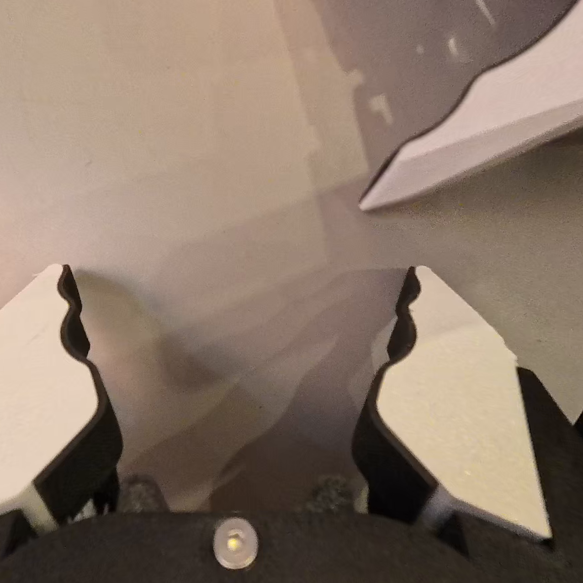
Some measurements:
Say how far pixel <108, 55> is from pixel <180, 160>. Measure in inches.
Somewhere around 2.0 inches.
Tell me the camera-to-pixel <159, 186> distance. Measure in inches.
Looks like 5.3 inches.
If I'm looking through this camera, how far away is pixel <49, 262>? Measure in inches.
Roughly 5.0 inches.
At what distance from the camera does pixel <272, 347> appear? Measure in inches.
It's 5.4 inches away.
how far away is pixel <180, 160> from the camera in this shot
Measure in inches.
Maybe 5.3 inches.
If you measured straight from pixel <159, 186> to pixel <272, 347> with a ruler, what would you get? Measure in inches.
Close to 2.9 inches.
